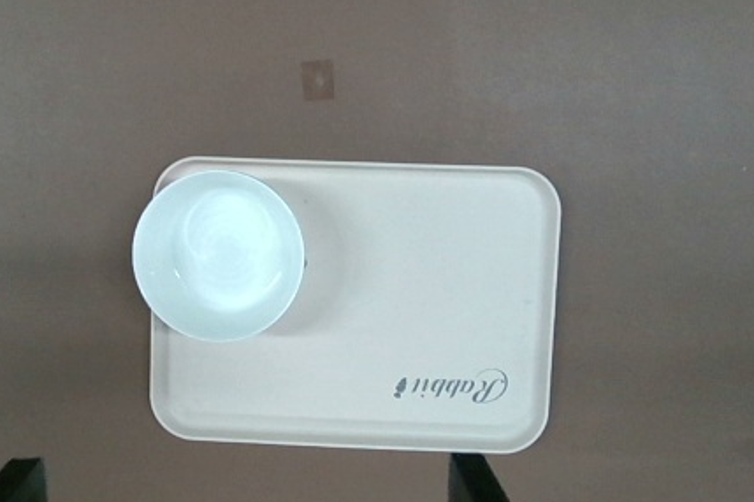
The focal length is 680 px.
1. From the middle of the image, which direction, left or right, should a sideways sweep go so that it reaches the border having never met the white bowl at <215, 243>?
Right.
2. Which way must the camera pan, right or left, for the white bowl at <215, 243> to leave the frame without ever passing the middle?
Right.
